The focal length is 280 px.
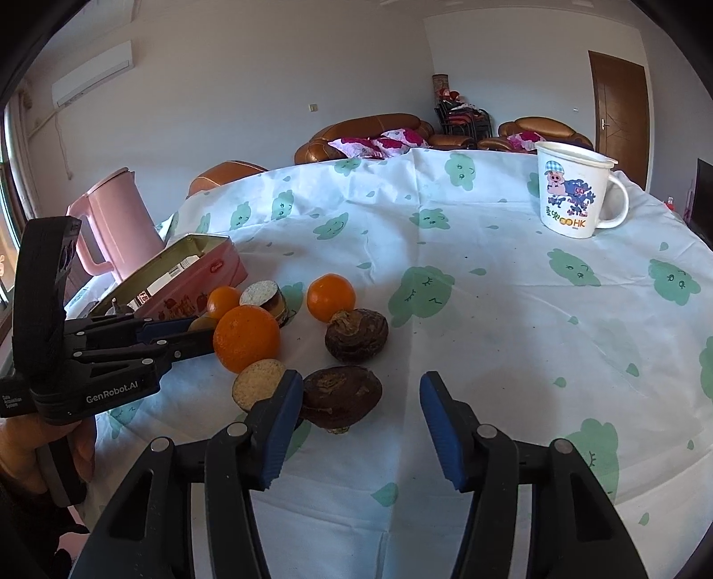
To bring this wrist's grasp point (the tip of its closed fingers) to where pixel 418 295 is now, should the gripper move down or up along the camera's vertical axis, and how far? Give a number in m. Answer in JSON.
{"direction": "up", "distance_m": 0.044}

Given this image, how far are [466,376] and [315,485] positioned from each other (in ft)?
0.319

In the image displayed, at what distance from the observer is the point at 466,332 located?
6.38 inches

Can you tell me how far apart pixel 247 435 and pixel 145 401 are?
173 mm

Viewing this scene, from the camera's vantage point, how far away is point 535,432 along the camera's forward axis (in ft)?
0.344

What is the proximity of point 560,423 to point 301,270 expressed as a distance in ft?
0.812

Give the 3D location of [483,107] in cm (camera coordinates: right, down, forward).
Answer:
(187.9, -304.3, 303.3)

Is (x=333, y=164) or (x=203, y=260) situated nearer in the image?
(x=203, y=260)

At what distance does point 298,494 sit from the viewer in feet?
0.348

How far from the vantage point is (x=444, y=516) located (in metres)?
0.087

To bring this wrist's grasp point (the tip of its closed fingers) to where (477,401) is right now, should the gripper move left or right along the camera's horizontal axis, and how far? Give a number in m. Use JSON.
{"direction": "right", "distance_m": 0.060}

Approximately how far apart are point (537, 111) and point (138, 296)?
4.464 meters

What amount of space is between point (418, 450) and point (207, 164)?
8.771ft

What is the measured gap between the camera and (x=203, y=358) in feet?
0.622

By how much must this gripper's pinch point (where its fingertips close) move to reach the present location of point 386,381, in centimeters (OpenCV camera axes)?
(1.4, 0.5, 1.9)

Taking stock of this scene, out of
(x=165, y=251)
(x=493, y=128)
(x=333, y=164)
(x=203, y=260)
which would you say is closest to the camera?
(x=203, y=260)

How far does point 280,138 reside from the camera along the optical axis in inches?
90.23

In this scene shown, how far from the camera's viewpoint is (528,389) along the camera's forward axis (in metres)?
0.124

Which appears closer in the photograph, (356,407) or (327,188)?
(356,407)

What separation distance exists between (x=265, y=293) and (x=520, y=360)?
0.583 ft

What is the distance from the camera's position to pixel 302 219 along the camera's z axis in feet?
1.241

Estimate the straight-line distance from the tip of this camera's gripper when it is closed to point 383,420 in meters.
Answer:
0.024

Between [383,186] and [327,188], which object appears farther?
[327,188]

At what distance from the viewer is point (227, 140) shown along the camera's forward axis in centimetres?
196.8

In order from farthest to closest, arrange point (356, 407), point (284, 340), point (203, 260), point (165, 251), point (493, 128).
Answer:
point (493, 128) > point (165, 251) > point (203, 260) > point (284, 340) > point (356, 407)

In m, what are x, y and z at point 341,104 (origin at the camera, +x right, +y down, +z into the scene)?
(-0.213, -2.338, 2.531)

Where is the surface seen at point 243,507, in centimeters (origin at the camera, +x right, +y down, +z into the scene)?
(-2.6, 4.5, 4.4)
